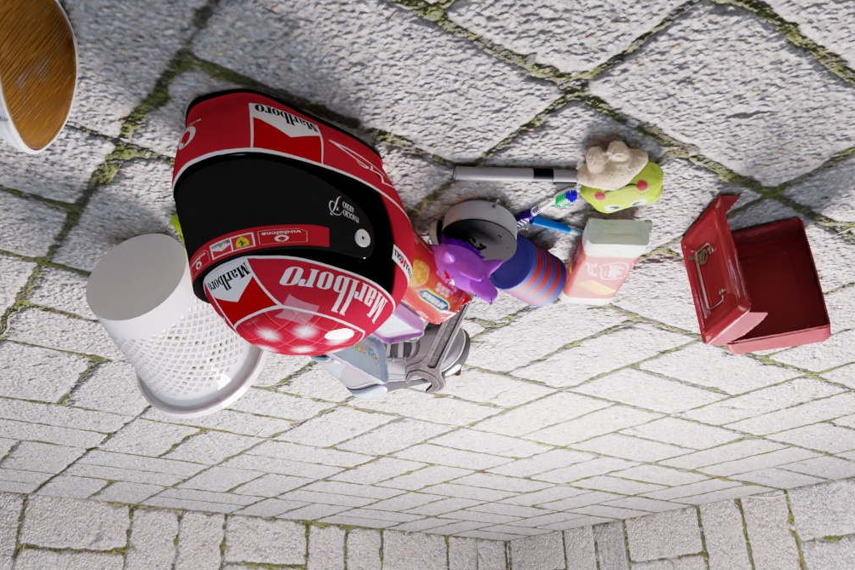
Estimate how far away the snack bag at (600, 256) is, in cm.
103.4
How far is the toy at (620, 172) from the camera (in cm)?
86.0
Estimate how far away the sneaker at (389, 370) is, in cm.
126.6
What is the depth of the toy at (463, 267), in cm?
93.8
